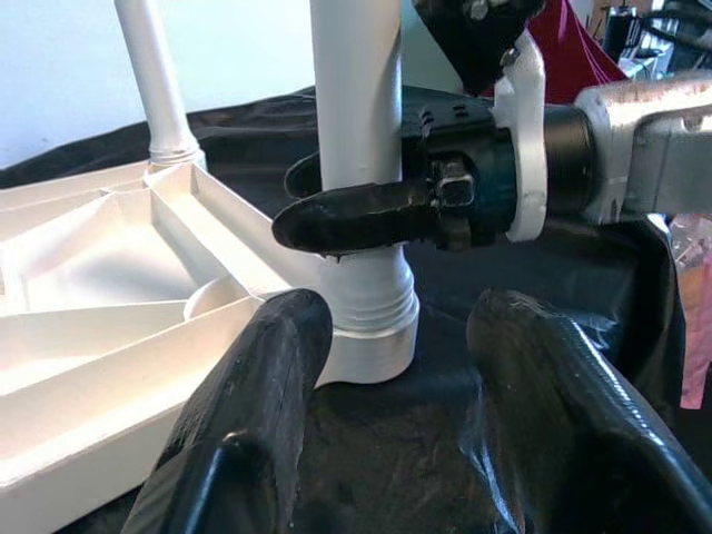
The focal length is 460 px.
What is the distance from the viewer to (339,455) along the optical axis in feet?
0.60

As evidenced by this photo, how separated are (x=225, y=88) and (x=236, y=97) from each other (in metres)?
0.02

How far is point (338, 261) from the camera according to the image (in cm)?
20.4

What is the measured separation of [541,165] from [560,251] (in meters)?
0.15

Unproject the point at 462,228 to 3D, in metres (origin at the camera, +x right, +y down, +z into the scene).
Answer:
(0.040, -0.015, 0.178)

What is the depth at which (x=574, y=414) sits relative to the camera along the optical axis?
0.06 m

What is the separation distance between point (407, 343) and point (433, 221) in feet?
0.22

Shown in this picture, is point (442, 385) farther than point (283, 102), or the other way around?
point (283, 102)

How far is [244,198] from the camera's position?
42.6 cm

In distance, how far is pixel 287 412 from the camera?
0.07m

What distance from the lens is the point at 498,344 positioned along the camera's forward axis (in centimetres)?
8.4

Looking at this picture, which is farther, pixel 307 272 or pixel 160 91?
pixel 160 91

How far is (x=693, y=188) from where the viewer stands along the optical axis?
17.1 cm

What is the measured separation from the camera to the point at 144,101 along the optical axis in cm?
40.5

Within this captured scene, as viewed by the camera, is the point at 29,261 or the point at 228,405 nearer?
the point at 228,405

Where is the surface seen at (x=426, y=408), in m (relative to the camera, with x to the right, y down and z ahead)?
(0.029, 0.062, 0.198)

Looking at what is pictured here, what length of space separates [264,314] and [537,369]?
0.05m
